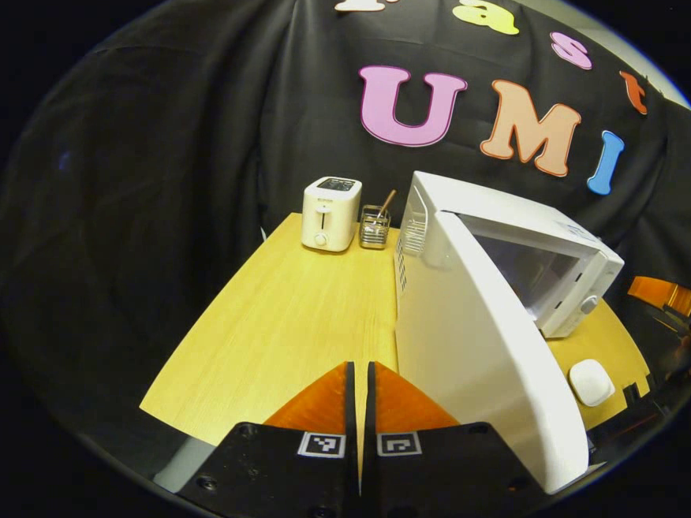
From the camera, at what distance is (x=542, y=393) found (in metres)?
0.077

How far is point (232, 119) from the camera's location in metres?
0.548

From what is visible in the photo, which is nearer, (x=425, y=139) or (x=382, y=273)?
(x=382, y=273)

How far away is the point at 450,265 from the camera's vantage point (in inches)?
8.82

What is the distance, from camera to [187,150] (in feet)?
1.468

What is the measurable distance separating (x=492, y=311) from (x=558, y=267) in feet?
1.249

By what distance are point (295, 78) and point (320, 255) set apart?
2.079ft

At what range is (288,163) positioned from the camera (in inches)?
28.75

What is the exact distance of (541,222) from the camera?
0.321 m

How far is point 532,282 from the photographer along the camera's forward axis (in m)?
0.434

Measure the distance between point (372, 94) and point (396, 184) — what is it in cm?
33.9

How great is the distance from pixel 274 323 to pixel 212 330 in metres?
0.105

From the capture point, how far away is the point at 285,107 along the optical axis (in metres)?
0.628

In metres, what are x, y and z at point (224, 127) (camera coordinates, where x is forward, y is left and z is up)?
(0.541, 0.338, 0.404)

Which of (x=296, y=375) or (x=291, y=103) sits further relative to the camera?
(x=291, y=103)

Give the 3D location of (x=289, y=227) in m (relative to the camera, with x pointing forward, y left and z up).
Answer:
(0.695, 0.158, 0.101)

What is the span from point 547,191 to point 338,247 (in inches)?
28.11

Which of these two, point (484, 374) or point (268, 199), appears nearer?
point (484, 374)

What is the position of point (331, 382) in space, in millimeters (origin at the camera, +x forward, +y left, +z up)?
(114, 8, -71)

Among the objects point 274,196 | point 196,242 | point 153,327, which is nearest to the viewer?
point 153,327

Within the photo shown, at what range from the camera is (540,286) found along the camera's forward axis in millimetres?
404

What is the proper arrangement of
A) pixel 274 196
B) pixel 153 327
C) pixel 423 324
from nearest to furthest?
pixel 423 324, pixel 153 327, pixel 274 196

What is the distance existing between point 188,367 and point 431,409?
334mm
